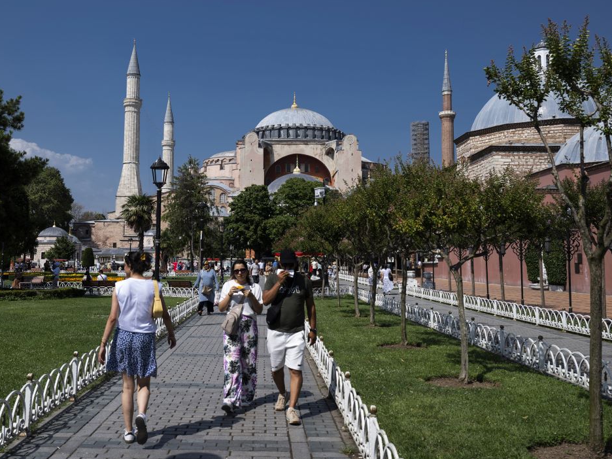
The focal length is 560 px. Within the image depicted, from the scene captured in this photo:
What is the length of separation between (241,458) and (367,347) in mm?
6033

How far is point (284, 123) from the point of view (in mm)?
78411

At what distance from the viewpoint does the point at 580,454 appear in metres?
4.71

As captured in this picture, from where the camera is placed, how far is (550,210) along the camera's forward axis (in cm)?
1575

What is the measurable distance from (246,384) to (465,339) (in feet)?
10.2

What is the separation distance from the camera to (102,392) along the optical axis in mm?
6588

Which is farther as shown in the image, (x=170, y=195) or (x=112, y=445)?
(x=170, y=195)

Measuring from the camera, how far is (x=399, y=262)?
49.7 m

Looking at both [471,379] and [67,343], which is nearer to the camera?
[471,379]

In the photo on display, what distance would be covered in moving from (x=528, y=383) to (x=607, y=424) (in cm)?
174

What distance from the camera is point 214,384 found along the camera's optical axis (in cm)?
721

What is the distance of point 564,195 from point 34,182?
69.0m

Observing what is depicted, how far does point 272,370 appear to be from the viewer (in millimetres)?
5772

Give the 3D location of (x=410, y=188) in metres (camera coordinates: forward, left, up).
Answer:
(10.85, -2.03, 0.79)

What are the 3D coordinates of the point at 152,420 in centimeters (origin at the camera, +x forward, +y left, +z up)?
(546, 151, -188)

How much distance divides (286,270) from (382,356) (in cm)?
431

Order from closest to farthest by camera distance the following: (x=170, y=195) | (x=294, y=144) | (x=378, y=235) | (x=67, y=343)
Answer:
(x=67, y=343) → (x=378, y=235) → (x=170, y=195) → (x=294, y=144)

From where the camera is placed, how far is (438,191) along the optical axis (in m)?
8.44

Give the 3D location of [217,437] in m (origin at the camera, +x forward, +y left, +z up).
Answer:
(4.96, 0.79, -1.85)

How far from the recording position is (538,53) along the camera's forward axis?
116ft

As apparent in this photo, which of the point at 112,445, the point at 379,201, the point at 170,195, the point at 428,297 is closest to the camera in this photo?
the point at 112,445

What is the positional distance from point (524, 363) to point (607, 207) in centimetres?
452

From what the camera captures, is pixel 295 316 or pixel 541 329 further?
pixel 541 329
